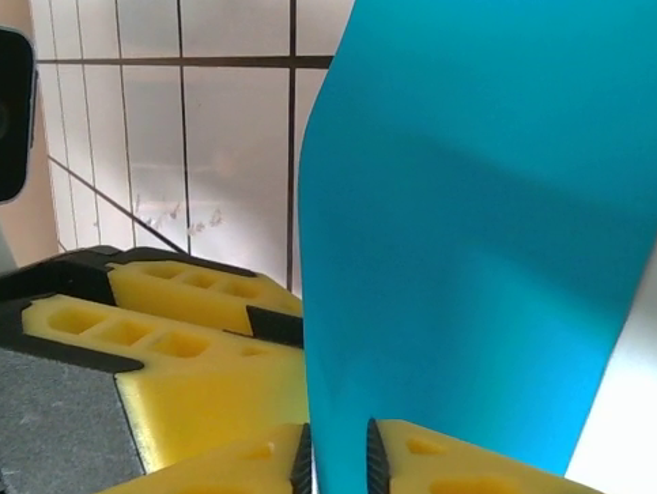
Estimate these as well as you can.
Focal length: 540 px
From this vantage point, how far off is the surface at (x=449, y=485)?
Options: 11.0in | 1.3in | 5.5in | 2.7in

2.7in

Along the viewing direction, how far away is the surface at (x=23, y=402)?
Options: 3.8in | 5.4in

3.8in

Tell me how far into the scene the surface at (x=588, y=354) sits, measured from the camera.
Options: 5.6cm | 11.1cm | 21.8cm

11.1cm

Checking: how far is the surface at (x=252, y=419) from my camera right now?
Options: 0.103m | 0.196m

0.103m

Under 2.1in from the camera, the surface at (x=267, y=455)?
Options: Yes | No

No

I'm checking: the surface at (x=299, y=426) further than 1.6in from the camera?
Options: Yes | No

Yes

